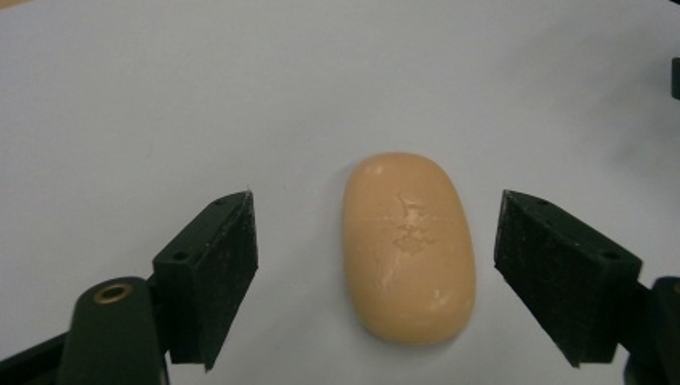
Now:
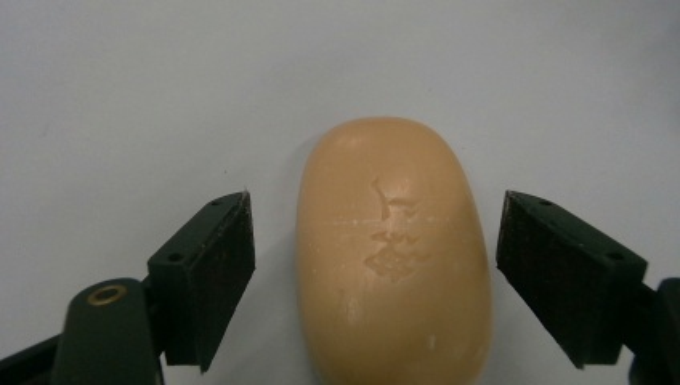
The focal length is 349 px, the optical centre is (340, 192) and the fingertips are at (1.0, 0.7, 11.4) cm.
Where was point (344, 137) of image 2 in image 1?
[374, 164]
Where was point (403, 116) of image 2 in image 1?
[413, 152]
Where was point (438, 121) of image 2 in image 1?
[439, 157]
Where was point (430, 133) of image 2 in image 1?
[433, 165]
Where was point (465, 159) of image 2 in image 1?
[458, 183]
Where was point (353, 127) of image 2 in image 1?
[380, 158]
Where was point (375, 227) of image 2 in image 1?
[399, 221]
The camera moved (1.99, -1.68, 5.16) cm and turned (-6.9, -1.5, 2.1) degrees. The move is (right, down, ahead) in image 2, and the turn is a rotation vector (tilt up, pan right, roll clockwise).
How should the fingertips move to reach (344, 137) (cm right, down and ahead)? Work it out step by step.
Match in image 1: (374, 164)
Lens distortion: small
Without the rotation = (374, 164) rotated by (6.9, 1.5, -2.1) degrees = (382, 120)
Disparity in x = 382 - 344 = 38 px
Pixels from centre = 382 - 340 = 42 px
Depth = (focal length · move right - pixels from centre · move ahead) / disparity = (349 · 1.99 - 42 · 5.16) / 38 = (694.51 - 216.72) / 38 = 477.79 / 38 = 12.6 cm
Right of the camera = (x - centre x) · depth / focal length = (344 - 340) · 12.6 / 349 = 0.1 cm
Down from the camera = (y - centre y) · depth / focal length = (137 - 192) · 12.6 / 349 = -2.0 cm
From the fingertips = (right, down, depth) - fingertips = (0.1, -2.0, 12.6) - (1.0, 0.7, 11.4) = (-0.9, -2.7, 1.2) cm
Between the fingers? no
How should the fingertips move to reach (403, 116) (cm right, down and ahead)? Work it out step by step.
Match in image 1: (413, 152)
Lens distortion: small
Without the rotation = (413, 152) rotated by (6.9, 1.5, -2.1) degrees = (422, 105)
Disparity in x = 422 - 403 = 19 px
Pixels from centre = 422 - 340 = 82 px
Depth = (focal length · move right - pixels from centre · move ahead) / disparity = (349 · 1.99 - 82 · 5.16) / 19 = (694.51 - 423.12) / 19 = 271.39 / 19 = 14.3 cm
Right of the camera = (x - centre x) · depth / focal length = (403 - 340) · 14.3 / 349 = 2.6 cm
Down from the camera = (y - centre y) · depth / focal length = (116 - 192) · 14.3 / 349 = -3.1 cm
From the fingertips = (right, down, depth) - fingertips = (2.6, -3.1, 14.3) - (1.0, 0.7, 11.4) = (1.6, -3.8, 2.9) cm
Between the fingers? no
